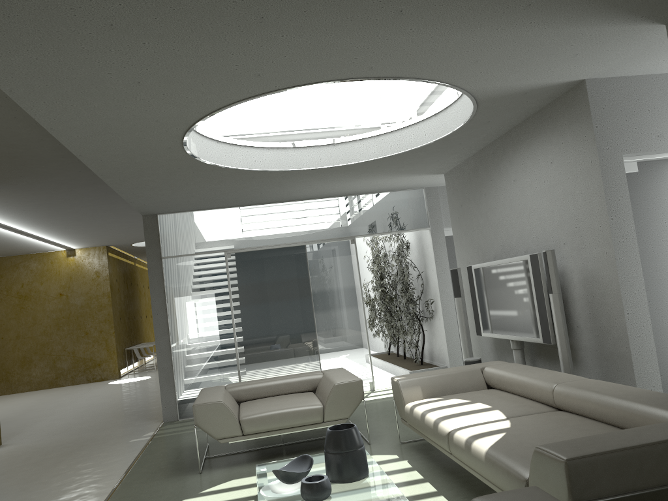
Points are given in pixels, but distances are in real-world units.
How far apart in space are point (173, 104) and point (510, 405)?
3.04 meters

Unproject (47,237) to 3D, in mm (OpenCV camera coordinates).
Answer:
(-5986, -266, 12106)

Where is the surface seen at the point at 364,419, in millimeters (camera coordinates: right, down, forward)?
(326, 1780, 6084)

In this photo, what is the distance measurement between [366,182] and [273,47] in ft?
14.0

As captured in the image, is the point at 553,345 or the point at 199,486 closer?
the point at 199,486

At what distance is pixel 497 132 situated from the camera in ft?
18.4

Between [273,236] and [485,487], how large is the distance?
4.87m

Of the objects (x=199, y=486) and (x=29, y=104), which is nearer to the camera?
(x=29, y=104)

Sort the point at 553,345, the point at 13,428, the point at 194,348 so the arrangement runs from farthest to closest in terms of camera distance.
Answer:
the point at 13,428 > the point at 194,348 > the point at 553,345

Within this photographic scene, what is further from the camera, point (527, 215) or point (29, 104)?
point (527, 215)

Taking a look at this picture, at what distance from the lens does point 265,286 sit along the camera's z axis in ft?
25.4

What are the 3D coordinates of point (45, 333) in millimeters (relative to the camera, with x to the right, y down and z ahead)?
(-6976, 1994, 13980)

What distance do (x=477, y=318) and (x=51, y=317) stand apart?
450 inches

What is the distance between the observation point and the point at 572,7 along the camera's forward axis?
312 centimetres

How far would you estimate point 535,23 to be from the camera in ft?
10.7

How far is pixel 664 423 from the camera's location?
2581mm

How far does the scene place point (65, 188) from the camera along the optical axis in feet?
26.7

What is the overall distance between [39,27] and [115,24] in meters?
0.33

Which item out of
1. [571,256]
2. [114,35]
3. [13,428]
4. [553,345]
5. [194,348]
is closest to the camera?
[114,35]

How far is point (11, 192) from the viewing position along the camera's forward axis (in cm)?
793

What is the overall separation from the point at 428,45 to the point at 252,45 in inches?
40.8

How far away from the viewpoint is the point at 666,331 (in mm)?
4432

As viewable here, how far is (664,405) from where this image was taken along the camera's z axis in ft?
9.34
